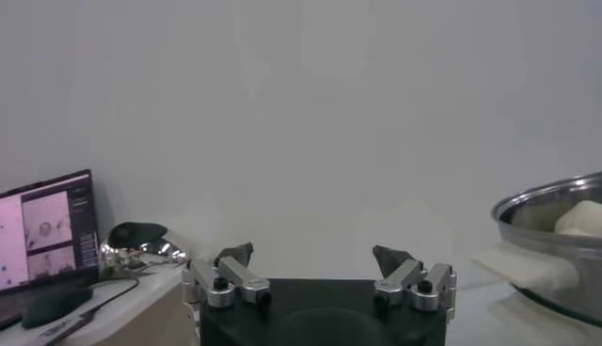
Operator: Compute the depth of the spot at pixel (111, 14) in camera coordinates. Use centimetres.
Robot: 73.0 centimeters
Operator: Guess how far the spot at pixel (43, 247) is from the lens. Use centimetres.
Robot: 72.1 centimeters
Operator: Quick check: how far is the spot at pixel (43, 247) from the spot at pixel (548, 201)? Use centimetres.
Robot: 99.6 centimeters
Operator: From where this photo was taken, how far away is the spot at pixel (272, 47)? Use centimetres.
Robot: 68.8 centimeters
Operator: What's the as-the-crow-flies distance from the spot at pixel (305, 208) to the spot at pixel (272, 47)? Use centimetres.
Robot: 36.5 centimeters
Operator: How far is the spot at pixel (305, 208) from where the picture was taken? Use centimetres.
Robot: 68.8 centimeters
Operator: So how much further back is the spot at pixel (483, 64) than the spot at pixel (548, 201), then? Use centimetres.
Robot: 23.3 centimeters
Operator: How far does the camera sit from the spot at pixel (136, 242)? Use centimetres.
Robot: 64.9 centimeters
